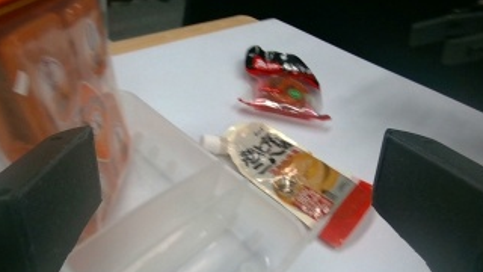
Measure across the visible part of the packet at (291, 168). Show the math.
Real size ≈ 16.0 cm
Edge pixels: (236, 125), (358, 221)
Apparent size = sqrt((358 - 236)^2 + (221 - 125)^2) = 155 px
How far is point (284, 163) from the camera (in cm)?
32.8
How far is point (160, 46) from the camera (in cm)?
51.5
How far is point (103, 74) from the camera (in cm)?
24.1
